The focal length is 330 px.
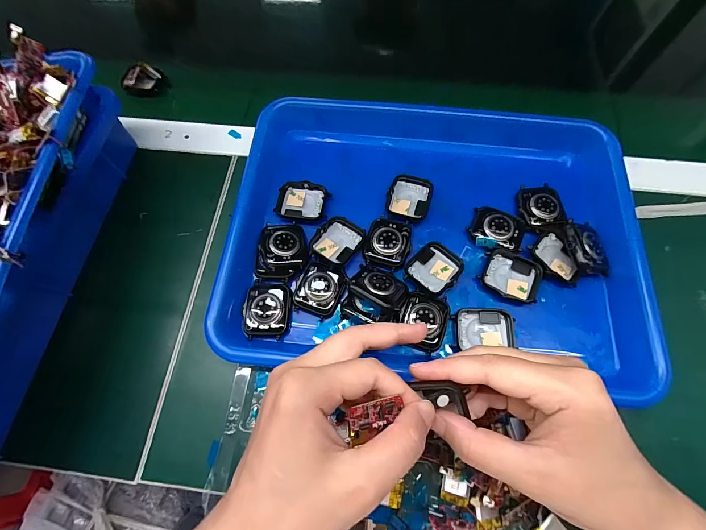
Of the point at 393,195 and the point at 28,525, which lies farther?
the point at 28,525

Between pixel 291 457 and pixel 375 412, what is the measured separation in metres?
0.047

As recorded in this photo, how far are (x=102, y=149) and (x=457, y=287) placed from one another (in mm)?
331

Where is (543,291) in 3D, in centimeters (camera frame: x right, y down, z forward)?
(15.6, 2.2, 27.2)

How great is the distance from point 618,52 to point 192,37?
1.888 meters

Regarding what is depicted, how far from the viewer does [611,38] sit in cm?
153.6

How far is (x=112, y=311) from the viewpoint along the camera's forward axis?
14.50 inches

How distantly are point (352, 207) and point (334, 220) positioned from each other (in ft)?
0.069

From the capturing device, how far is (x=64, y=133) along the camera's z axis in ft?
0.787

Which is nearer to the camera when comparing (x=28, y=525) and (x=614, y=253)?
(x=614, y=253)

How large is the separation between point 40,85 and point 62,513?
956 mm

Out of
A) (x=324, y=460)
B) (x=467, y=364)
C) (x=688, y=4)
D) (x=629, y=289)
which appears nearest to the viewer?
(x=324, y=460)

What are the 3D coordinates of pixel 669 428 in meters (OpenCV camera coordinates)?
(0.247, 0.128, 0.259)

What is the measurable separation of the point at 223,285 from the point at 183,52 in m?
1.506

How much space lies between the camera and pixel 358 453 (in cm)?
15.0

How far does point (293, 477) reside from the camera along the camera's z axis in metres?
0.143

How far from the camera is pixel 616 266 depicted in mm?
269

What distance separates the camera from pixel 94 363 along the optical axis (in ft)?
1.131

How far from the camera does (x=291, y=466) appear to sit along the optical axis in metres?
0.144

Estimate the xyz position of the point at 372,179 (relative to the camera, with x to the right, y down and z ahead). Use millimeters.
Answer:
(18, -80, 310)

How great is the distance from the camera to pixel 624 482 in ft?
0.497

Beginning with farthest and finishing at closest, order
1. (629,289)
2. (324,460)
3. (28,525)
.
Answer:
(28,525), (629,289), (324,460)

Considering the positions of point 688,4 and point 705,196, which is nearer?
point 705,196
